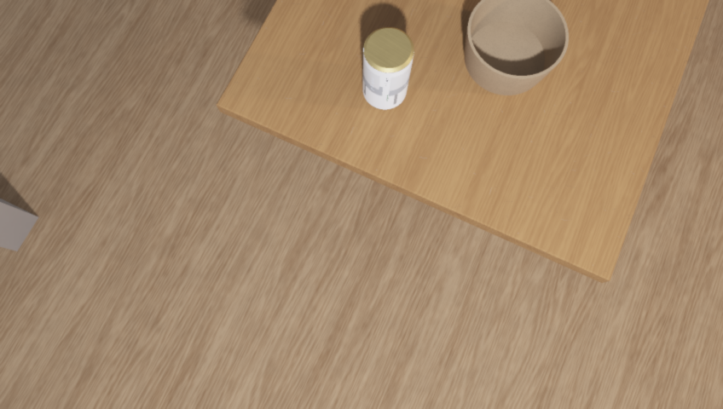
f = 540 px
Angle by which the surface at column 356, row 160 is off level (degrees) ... 2 deg
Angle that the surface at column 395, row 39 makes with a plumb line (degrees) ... 90 deg
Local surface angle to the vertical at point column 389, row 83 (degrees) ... 0 deg
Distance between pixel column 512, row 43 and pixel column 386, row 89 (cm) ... 23.6 centimeters
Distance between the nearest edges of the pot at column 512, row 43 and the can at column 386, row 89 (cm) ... 8.9 centimeters
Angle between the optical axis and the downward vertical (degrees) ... 14 deg
